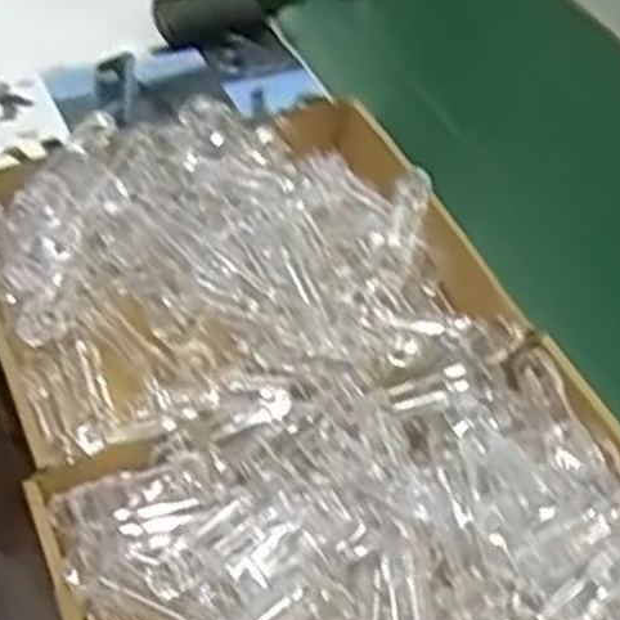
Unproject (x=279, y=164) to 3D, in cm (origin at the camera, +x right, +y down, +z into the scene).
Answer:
(-2.2, -9.9, 71.9)

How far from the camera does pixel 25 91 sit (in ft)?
2.80

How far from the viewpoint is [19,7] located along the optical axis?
965 millimetres

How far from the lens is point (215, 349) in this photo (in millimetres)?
642

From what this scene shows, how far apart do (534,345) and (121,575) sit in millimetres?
276

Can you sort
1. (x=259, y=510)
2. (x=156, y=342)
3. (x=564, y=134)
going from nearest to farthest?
(x=259, y=510), (x=156, y=342), (x=564, y=134)

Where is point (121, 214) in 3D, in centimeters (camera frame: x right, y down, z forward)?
(-12.5, -6.1, 67.0)

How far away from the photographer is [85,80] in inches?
34.72

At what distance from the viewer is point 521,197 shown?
37.66 inches

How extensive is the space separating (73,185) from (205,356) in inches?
6.23

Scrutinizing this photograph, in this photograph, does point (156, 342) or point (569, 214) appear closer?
point (156, 342)

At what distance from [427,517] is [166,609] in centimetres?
14.0

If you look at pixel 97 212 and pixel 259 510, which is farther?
pixel 97 212

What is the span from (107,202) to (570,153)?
0.47m

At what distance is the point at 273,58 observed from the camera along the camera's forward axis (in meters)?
0.94

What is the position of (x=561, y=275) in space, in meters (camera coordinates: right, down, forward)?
(0.235, -0.028, 0.960)

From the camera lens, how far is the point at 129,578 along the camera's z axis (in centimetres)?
47.3

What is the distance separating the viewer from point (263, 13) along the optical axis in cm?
95.3

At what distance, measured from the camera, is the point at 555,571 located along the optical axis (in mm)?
464

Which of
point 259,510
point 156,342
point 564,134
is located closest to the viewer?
point 259,510

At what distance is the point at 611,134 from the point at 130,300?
486 mm

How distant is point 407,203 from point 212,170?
132 millimetres

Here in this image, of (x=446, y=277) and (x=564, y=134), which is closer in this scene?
(x=446, y=277)
